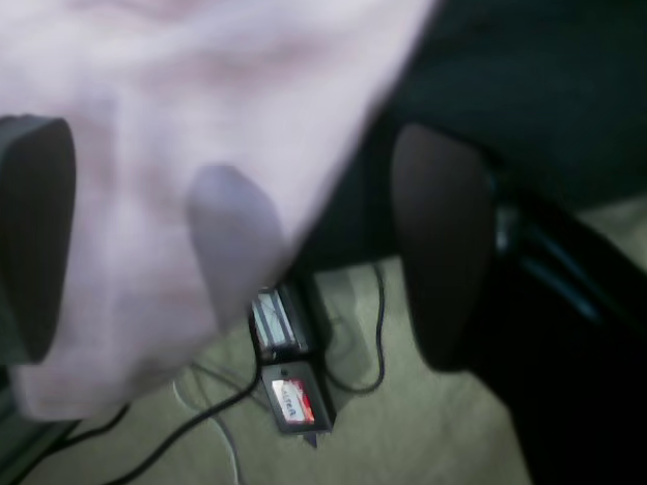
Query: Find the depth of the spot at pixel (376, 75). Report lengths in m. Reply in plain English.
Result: It's roughly 0.158 metres from the lens.
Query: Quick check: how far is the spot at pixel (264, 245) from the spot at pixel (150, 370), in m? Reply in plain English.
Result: Close to 0.067 metres.
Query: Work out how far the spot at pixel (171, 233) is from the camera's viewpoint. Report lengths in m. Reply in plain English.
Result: It's about 0.181 metres away.
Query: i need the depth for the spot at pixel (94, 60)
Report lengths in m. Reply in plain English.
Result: It's about 0.173 metres away.
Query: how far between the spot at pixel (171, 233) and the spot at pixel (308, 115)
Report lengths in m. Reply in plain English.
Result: Best guess: 0.059 metres.
